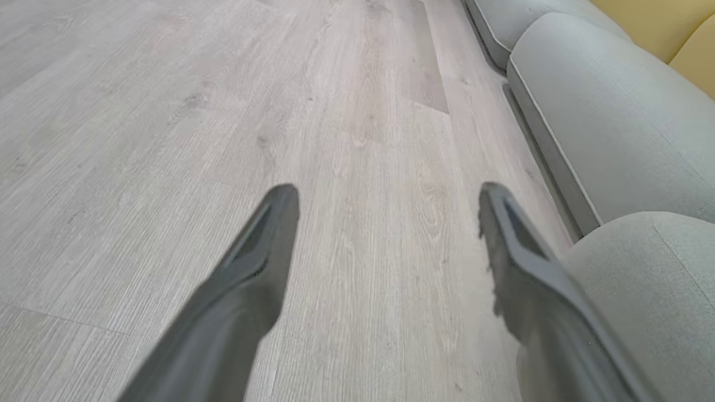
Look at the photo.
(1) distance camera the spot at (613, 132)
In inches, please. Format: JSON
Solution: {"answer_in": 40.9}
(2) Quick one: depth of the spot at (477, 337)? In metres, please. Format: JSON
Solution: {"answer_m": 0.793}
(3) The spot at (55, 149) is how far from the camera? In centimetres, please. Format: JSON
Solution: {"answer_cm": 77.5}
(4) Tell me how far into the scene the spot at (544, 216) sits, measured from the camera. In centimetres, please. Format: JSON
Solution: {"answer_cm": 115.0}
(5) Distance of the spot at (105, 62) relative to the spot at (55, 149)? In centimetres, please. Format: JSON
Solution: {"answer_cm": 29.8}
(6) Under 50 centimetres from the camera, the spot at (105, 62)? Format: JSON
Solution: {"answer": false}
